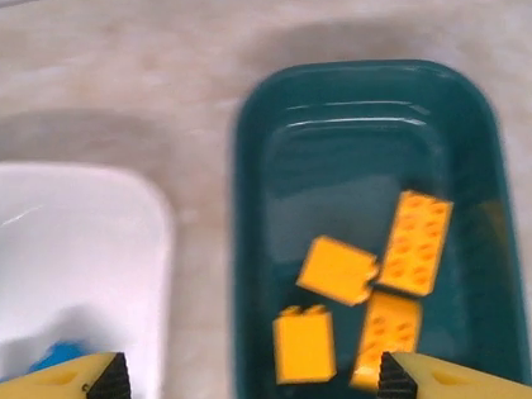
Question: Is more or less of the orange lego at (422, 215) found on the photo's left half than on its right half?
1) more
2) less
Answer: 2) less

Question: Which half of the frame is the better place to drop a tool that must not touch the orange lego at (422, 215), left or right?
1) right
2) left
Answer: 2) left

